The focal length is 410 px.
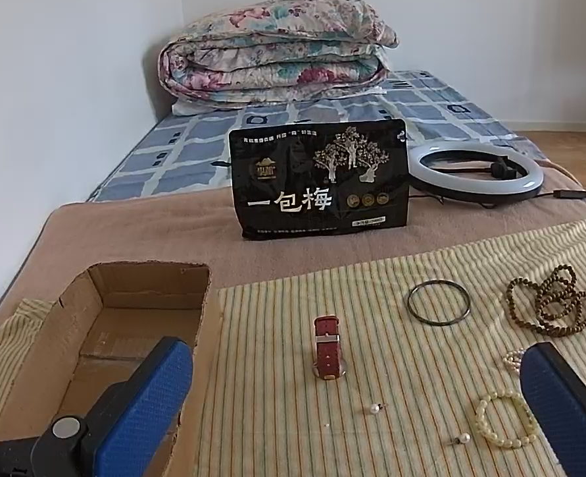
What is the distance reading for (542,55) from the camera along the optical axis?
1.513 m

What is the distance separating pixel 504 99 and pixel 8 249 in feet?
6.426

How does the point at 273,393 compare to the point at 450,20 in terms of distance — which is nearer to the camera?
the point at 273,393

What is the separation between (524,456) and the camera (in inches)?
9.85

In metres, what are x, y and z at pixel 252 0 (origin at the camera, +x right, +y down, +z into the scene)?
(-0.197, -0.964, 1.453)

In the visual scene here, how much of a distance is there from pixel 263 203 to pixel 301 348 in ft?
0.711

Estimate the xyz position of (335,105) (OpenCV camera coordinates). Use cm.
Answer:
(12.0, -39.3, 115.4)

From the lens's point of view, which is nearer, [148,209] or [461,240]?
[461,240]

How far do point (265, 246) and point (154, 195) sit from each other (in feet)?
1.062

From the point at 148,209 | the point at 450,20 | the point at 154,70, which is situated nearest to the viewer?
the point at 148,209

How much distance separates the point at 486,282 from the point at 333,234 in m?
0.218

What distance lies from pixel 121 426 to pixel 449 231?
52.3 centimetres

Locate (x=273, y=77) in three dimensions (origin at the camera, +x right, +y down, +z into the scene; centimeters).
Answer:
(-6.8, -49.0, 117.6)

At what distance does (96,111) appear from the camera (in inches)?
33.37

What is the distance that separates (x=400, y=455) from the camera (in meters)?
0.278

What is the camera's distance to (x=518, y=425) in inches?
10.90

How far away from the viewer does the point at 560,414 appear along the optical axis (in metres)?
0.073

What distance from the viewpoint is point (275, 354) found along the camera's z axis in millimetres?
386

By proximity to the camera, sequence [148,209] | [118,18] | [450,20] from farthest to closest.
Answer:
[450,20]
[118,18]
[148,209]

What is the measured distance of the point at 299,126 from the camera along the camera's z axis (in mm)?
513

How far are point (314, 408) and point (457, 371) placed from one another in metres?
0.134

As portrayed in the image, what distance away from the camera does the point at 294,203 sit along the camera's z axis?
1.762ft

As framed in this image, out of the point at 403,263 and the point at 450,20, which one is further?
the point at 450,20
